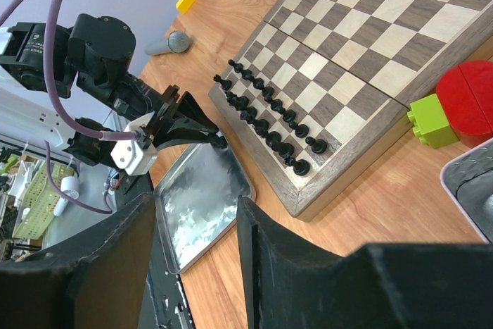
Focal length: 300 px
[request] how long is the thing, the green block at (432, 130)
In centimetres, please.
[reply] Roughly 4.2 cm.
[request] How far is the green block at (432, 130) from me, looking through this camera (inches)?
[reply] Roughly 9.1 in.
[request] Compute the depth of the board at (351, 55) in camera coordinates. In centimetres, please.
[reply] Roughly 31.9 cm.
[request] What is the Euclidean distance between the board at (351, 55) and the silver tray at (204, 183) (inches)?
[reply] Roughly 10.3 in.
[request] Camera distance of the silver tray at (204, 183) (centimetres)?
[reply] Roughly 47.1 cm.
